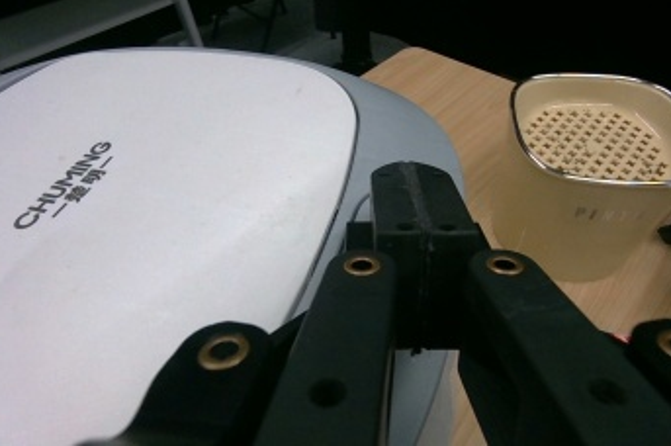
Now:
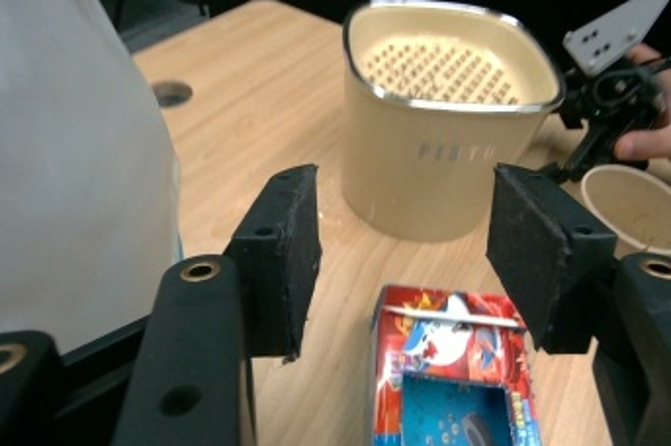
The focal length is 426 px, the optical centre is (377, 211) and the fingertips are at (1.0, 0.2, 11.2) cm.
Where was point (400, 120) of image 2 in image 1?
[555, 185]
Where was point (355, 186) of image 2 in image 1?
[504, 228]
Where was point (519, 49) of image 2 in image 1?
[669, 115]
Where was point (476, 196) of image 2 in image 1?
[619, 248]
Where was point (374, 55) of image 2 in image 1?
[532, 122]
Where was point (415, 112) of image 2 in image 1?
[570, 182]
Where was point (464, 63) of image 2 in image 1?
[614, 127]
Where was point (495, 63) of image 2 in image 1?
[644, 126]
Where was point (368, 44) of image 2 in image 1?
[529, 111]
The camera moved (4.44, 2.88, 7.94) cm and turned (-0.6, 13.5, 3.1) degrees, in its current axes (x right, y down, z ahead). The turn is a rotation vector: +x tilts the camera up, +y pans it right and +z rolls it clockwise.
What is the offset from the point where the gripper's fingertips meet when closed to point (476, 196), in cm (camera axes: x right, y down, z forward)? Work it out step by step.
In image 1: (619, 248)
Lens distortion: small
Corrected for the turn = (619, 248) rotated by (0.6, -13.5, -3.1) degrees = (501, 231)
Shift in y = 231 - 196 = 35 px
Pixels from centre = 231 - 211 = 20 px
Depth = (focal length * move down - pixels from centre * move ahead) / shift = (426 * 2.88 - 20 * 7.94) / 35 = (1226.88 - 158.8) / 35 = 1068.08 / 35 = 30.5 cm
Right of the camera = (x - centre x) * depth / focal length = (476 - 377) * 30.5 / 426 = 7.1 cm
Down from the camera = (y - centre y) * depth / focal length = (196 - 211) * 30.5 / 426 = -1.1 cm
From the fingertips = (right, down, depth) - fingertips = (7.1, -1.1, 30.5) - (1.0, 0.2, 11.2) = (6.1, -1.3, 19.3) cm
Between the fingers? no
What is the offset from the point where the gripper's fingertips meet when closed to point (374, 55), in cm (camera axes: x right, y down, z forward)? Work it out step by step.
In image 1: (532, 122)
Lens distortion: small
Corrected for the turn = (532, 122) rotated by (0.6, -13.5, -3.1) degrees = (421, 117)
Shift in y = 117 - 55 = 62 px
Pixels from centre = 117 - 211 = -94 px
Depth = (focal length * move down - pixels from centre * move ahead) / shift = (426 * 2.88 - (-94) * 7.94) / 62 = (1226.88 - (-746.36)) / 62 = 1973.24 / 62 = 31.8 cm
Right of the camera = (x - centre x) * depth / focal length = (374 - 377) * 31.8 / 426 = -0.2 cm
Down from the camera = (y - centre y) * depth / focal length = (55 - 211) * 31.8 / 426 = -11.6 cm
From the fingertips = (right, down, depth) - fingertips = (-0.2, -11.6, 31.8) - (1.0, 0.2, 11.2) = (-1.2, -11.8, 20.6) cm
Between the fingers? no
